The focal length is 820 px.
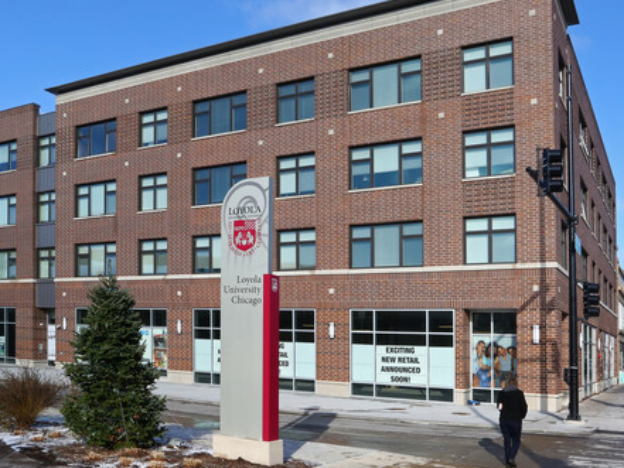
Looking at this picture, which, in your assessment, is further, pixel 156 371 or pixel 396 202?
pixel 396 202

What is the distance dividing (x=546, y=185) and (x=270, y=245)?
972 centimetres

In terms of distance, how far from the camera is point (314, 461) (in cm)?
1495

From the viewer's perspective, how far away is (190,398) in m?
29.0

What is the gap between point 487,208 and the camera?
28050 millimetres

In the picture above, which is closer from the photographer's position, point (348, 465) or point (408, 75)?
point (348, 465)

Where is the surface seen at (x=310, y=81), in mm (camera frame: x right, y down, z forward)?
(-57, -6187, 32752)

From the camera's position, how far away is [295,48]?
32.8 meters

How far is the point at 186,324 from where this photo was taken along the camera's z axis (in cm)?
3599

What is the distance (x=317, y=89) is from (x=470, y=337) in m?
11.3

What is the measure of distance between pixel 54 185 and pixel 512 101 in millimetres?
25066

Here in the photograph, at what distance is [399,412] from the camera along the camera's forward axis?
2580 cm

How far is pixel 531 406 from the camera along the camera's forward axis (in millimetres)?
26911

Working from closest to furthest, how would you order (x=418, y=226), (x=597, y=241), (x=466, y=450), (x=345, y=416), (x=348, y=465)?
(x=348, y=465), (x=466, y=450), (x=345, y=416), (x=418, y=226), (x=597, y=241)

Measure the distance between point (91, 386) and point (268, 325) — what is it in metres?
3.71

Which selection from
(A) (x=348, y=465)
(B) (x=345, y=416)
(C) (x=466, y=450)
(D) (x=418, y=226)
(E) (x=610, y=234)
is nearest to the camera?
(A) (x=348, y=465)

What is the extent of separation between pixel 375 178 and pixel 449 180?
311 cm

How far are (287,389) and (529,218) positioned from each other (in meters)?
11.9

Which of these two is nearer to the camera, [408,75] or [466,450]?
[466,450]

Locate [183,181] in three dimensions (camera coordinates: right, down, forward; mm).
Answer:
(-5737, -2335, 36162)

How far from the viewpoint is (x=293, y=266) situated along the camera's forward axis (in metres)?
32.8

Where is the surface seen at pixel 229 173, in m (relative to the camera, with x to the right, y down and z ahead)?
(-3.51, -2.61, 34.74)

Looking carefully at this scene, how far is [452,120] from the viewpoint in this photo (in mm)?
28844
